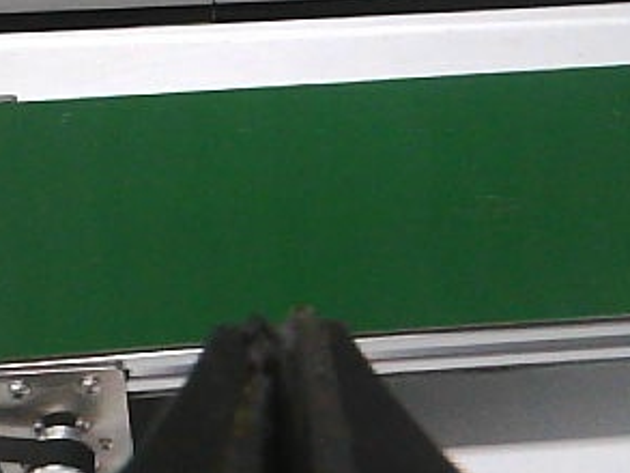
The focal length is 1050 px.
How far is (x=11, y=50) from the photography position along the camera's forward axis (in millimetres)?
617

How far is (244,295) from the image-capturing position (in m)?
0.392

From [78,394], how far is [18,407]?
2.2 cm

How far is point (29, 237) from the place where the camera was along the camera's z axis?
0.412 metres

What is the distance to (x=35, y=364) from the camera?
14.50 inches

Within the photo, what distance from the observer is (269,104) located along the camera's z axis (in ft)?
1.550

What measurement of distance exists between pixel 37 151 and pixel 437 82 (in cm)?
18.3

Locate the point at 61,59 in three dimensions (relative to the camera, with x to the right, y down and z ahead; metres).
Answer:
(-0.150, -0.105, 0.612)

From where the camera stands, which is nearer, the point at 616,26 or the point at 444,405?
the point at 444,405

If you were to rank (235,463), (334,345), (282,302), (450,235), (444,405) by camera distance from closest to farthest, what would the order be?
(235,463) → (334,345) → (282,302) → (450,235) → (444,405)

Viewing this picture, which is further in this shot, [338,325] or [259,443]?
[338,325]

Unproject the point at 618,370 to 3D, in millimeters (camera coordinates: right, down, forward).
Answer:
(128, 56, 459)

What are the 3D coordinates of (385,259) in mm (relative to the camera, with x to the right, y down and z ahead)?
(27, 8, 406)

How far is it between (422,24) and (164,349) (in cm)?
33.7

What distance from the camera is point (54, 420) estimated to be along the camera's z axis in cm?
38.1

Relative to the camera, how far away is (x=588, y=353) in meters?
0.396

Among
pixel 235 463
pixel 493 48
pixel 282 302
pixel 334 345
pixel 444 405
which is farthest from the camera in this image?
pixel 493 48

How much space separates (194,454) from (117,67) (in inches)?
21.32

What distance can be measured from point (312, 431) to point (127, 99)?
1.298ft

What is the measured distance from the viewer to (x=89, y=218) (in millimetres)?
420

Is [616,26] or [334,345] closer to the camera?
[334,345]

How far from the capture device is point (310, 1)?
0.647 metres

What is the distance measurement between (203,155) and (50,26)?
24.2 centimetres
